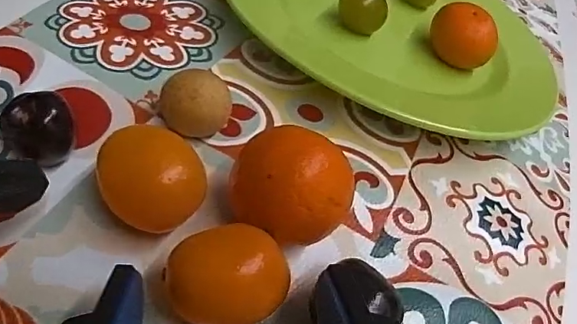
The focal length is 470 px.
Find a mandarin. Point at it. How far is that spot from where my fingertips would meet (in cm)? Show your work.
Where the fingertips would meet: at (234, 278), depth ≈ 12.9 cm
Mandarin: at (224, 276), depth ≈ 12.1 cm
Forward = object depth - fingertip depth = 12.1 - 12.9 = -0.8 cm
Right of the fingertips ≈ -0.3 cm
Down from the fingertips ≈ -0.3 cm
Distance = sqrt(forward^2 + right^2 + down^2) = sqrt((-0.8)^2 + (-0.3)^2 + (-0.3)^2) = 0.9 cm
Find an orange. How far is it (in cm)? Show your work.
Position in the image: (293, 182)
Edge pixels: (238, 154), (346, 214)
Span in the image = sqrt((346 - 238)^2 + (214 - 154)^2) = 124 px
Actual span ≈ 3.8 cm
Depth = focal length * actual span / span in the image = 470 * 3.8 / 124 = 14.4 cm
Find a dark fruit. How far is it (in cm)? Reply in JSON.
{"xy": [37, 123], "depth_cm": 14.8}
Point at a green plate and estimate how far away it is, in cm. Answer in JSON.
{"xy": [391, 72], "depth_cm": 22.9}
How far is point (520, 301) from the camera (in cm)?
15.6
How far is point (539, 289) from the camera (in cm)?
16.1
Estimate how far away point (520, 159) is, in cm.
21.3
